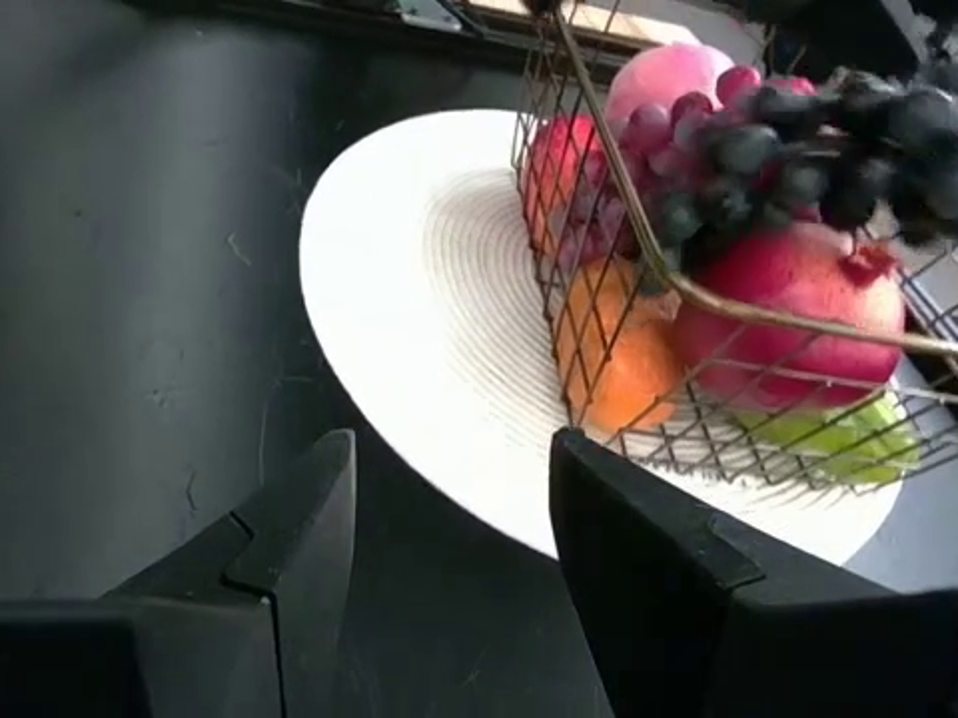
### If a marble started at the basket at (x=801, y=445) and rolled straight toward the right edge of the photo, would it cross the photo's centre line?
no

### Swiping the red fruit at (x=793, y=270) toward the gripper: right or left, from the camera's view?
left

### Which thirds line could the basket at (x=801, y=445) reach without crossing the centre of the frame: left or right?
right

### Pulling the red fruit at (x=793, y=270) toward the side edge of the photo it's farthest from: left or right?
left

